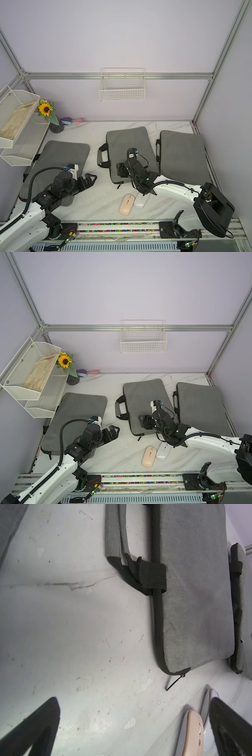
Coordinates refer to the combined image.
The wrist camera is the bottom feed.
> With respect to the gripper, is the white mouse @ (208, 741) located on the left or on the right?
right
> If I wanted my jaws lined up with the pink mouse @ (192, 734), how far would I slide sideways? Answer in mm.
90 mm to the right
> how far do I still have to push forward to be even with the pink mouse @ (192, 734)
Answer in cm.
7.7 cm
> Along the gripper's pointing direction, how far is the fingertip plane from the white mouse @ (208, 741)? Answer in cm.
10.0 cm
